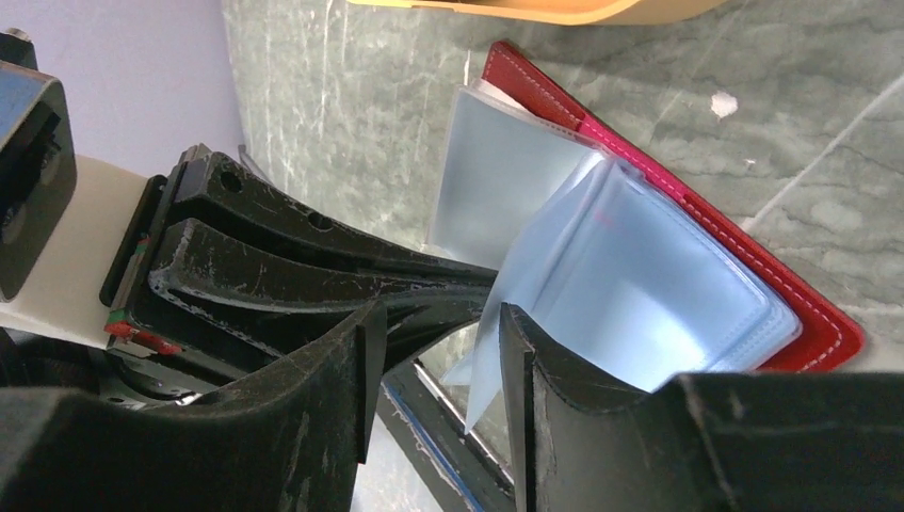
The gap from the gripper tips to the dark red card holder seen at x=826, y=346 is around 4.1 in.
